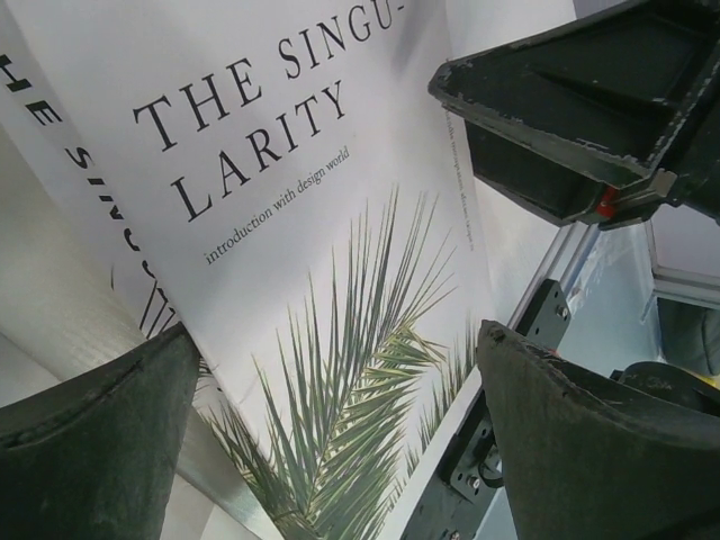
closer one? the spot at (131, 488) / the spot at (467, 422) the spot at (131, 488)
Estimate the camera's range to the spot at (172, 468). roughly 0.121 metres
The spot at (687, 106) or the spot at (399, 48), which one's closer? the spot at (687, 106)
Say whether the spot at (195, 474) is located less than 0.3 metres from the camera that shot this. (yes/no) yes
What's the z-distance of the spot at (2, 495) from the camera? roughly 0.059 metres
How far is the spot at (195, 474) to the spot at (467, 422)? roughly 0.257 metres
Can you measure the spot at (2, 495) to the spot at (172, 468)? roughly 0.066 metres
